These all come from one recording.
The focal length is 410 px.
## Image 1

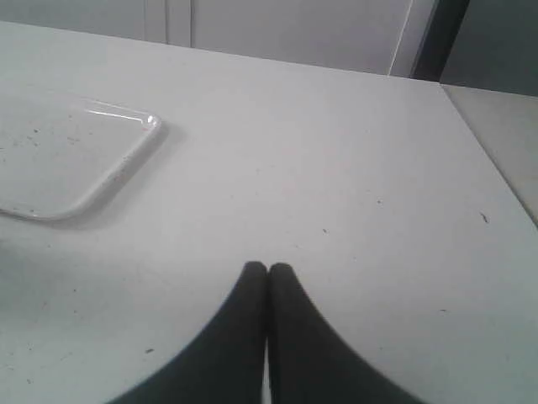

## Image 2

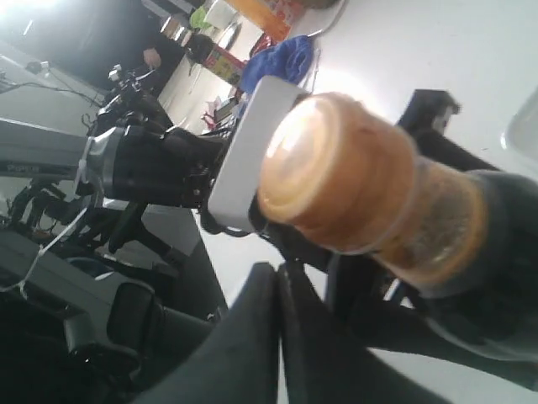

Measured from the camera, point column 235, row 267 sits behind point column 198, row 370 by 52.7 cm.
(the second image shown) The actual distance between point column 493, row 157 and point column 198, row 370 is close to 34.3 cm.
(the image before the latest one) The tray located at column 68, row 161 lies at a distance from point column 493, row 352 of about 39.4 cm.
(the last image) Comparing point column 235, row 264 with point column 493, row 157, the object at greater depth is point column 235, row 264.
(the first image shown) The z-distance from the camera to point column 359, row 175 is 43.9 cm.
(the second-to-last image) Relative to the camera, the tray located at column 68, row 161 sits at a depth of 40.7 cm.
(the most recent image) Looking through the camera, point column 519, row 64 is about 36.7 cm away.
